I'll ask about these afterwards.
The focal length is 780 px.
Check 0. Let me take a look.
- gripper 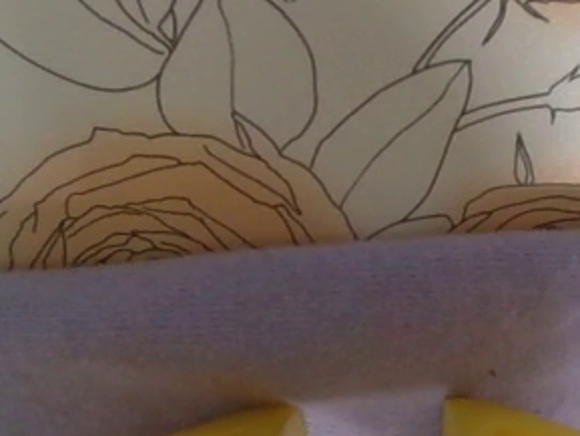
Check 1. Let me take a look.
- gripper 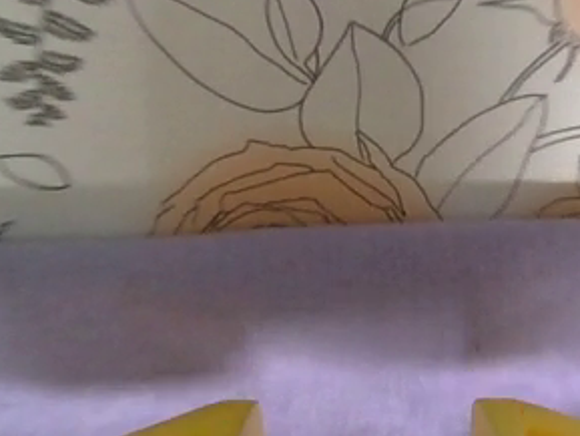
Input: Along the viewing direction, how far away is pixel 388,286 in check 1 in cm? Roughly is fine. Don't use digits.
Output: Ten centimetres.
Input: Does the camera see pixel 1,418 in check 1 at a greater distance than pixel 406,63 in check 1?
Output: Yes.
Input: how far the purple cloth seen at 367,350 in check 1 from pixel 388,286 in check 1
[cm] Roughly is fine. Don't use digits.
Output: One centimetre.
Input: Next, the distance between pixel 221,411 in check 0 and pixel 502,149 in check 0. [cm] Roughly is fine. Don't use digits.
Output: Four centimetres.
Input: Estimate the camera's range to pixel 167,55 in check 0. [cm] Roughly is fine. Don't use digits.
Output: Seven centimetres.
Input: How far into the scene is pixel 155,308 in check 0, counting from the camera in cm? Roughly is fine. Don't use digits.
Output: Eight centimetres.
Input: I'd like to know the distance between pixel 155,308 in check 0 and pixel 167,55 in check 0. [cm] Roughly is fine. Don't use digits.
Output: Three centimetres.
